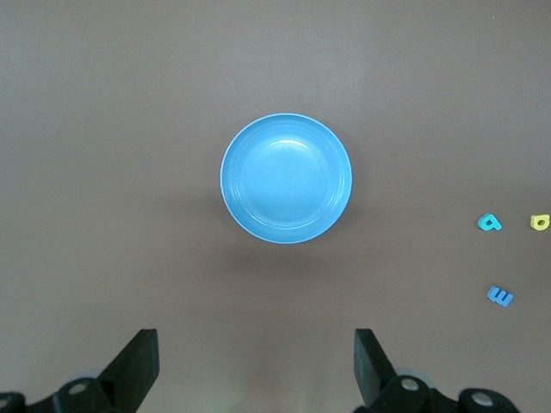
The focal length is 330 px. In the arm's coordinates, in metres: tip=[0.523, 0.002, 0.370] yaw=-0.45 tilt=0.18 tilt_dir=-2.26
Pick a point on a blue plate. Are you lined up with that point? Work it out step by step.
Blue plate: at (286, 178)
Going straight down, the gripper lands at: (281, 189)
Gap right in the image ≈ 0.008 m
Gap up in the image ≈ 0.017 m
Image right, in the arm's axes = (cos(yaw), sin(yaw)) = (cos(-0.45), sin(-0.45)) = (0.900, -0.435)
Image up, in the arm's axes = (-sin(yaw), cos(yaw)) = (0.435, 0.900)
Move = gap right × image right + gap up × image up = 0.008 × (0.900, -0.435) + 0.017 × (0.435, 0.900) = (0.015, 0.012) m
Target = tip + move = (0.523, 0.002) + (0.015, 0.012) = (0.538, 0.014) m
Length of the move = √(0.015² + 0.012²) = 0.019 m
Lined up (within 0.02 m)? 0.019 < 0.02, so yes
